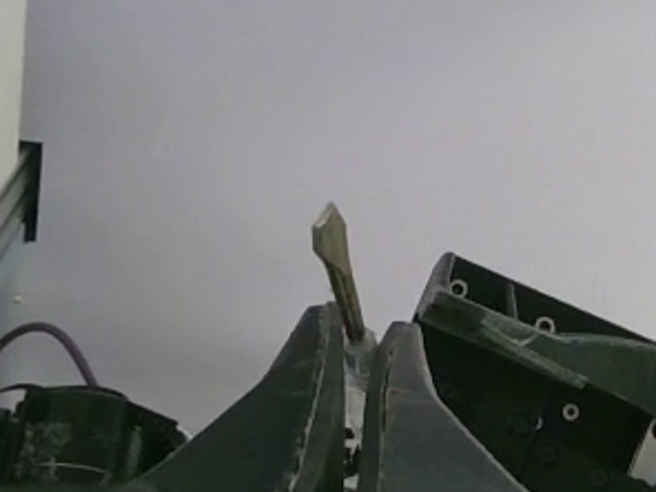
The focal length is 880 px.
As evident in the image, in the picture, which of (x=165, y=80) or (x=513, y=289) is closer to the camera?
(x=513, y=289)

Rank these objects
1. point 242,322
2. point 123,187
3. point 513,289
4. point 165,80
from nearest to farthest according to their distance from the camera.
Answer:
point 513,289
point 165,80
point 123,187
point 242,322

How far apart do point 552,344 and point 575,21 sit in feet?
1.71

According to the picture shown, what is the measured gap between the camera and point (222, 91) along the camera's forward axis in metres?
0.71

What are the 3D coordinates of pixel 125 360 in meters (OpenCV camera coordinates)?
(-0.191, 0.108, 0.846)

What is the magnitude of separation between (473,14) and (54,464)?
17.60 inches

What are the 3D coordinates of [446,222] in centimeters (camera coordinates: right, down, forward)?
(10.7, -2.1, 78.0)

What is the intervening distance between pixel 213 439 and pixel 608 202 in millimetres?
734

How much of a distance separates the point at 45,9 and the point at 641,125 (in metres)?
0.49

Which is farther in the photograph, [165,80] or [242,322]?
[242,322]

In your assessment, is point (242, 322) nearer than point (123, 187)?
No

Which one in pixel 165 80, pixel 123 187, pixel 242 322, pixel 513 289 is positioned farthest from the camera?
pixel 242 322

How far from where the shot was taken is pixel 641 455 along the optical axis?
0.892 feet

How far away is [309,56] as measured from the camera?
0.69 meters

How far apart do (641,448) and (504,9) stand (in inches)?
18.94

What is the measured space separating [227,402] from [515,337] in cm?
68.8

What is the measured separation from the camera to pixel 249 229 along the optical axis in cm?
77.7

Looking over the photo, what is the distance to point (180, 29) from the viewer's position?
0.68 meters

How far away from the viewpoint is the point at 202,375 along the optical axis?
0.86 meters

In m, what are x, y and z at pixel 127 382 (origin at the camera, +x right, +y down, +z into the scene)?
(-0.193, 0.132, 0.862)

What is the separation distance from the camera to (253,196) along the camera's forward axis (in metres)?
0.76

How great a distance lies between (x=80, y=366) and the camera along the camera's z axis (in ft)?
2.73

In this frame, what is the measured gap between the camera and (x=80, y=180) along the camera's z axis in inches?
29.40
